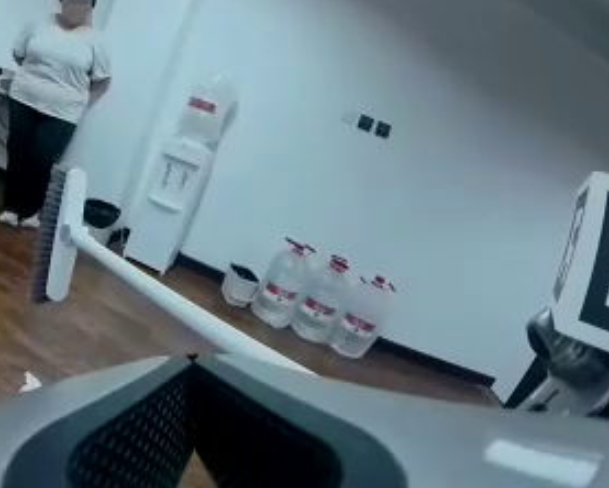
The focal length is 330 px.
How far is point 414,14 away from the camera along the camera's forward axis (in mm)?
2058

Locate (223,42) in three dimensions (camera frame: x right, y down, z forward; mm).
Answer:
(-463, -1325, 1910)

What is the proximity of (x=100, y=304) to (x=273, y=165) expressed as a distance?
134.6 centimetres

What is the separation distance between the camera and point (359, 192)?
2.217 m

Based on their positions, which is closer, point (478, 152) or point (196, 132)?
point (196, 132)

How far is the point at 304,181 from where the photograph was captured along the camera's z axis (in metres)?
2.163

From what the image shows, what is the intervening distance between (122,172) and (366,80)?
1.703 meters

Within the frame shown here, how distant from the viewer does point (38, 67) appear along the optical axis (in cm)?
119.4

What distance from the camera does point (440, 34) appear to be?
2.107m

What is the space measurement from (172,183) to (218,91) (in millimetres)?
634

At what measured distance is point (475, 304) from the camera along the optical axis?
2.452 metres

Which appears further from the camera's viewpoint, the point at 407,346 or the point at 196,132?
the point at 407,346

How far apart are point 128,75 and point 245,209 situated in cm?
116.1

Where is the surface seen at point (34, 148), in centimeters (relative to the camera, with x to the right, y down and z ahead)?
(-148.8, -52.6, 139.2)

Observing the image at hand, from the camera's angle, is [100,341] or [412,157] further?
[412,157]

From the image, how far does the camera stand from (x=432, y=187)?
2272mm

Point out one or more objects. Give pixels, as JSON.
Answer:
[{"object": "broom", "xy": [58, 231]}]

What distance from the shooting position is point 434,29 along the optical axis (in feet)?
6.875
